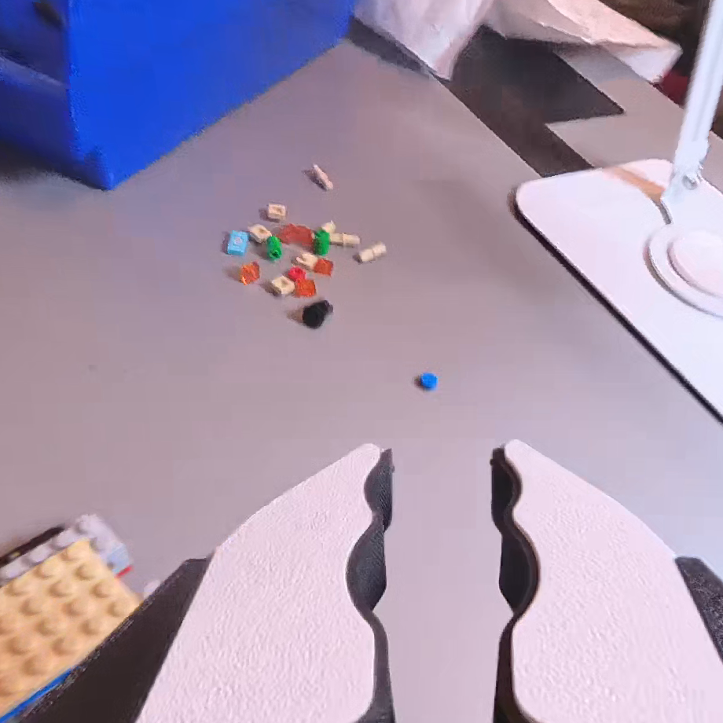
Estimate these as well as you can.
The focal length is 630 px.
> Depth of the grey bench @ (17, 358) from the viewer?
From the lens, the grey bench @ (17, 358) is about 27.9 cm away.
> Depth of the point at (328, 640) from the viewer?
From the lens, the point at (328, 640) is about 7.6 cm away.
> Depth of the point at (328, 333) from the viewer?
From the lens, the point at (328, 333) is about 30.9 cm away.
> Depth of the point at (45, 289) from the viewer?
From the lens, the point at (45, 289) is about 30.9 cm away.
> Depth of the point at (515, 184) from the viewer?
From the lens, the point at (515, 184) is about 42.8 cm away.
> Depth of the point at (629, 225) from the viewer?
From the lens, the point at (629, 225) is about 40.5 cm away.
